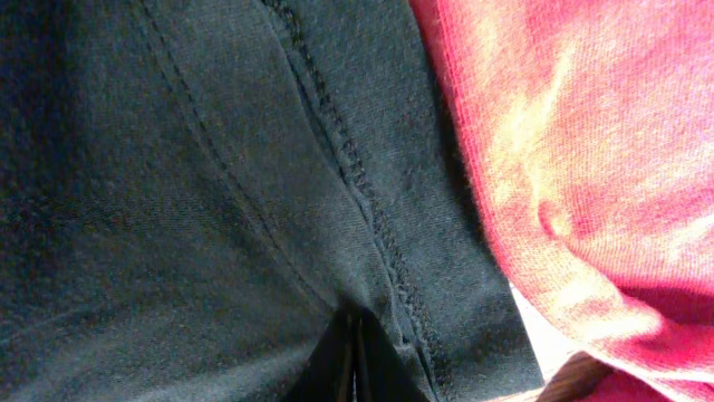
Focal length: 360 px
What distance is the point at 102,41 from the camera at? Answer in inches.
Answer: Estimated at 2.6 inches.
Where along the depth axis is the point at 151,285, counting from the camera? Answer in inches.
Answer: The depth is 3.2 inches.
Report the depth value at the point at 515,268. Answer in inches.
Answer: Its depth is about 2.8 inches.
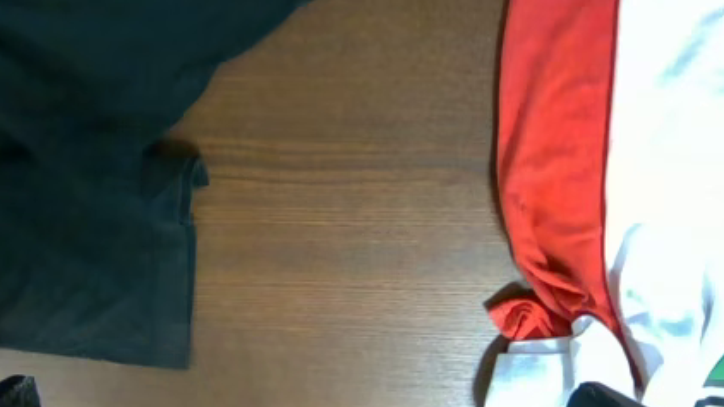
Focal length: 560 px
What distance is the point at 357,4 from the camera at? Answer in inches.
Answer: Estimated at 13.9 inches.
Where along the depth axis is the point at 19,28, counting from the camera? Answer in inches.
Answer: The depth is 13.7 inches.
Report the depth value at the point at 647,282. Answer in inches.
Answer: Its depth is about 14.9 inches.
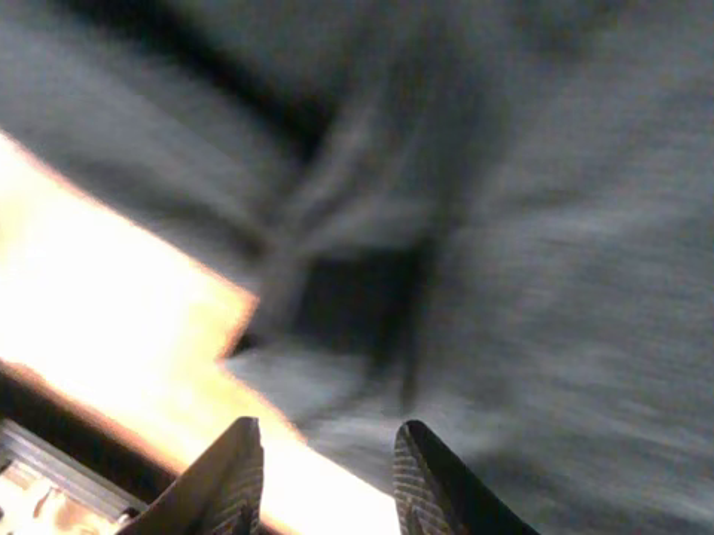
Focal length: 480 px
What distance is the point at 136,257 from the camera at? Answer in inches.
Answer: Estimated at 6.4 inches.
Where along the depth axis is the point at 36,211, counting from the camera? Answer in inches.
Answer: The depth is 6.5 inches.
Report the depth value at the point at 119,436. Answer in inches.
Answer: Its depth is about 9.9 inches.
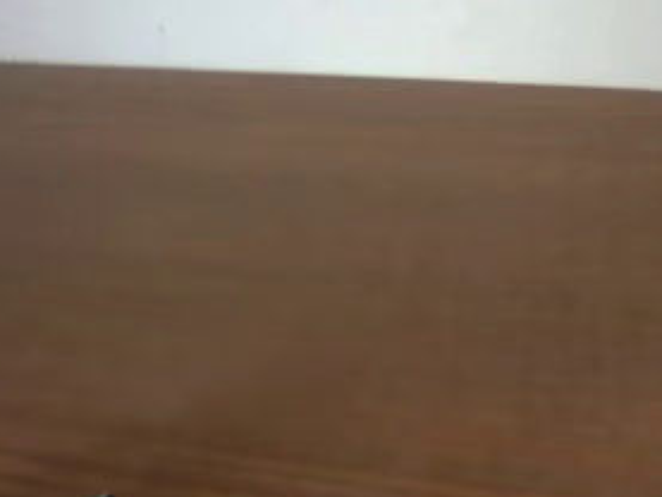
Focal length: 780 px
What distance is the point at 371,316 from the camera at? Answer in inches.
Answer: Estimated at 15.7 inches.
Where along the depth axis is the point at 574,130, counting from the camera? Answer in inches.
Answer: The depth is 21.0 inches.
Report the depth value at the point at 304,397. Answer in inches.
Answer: Its depth is about 14.1 inches.
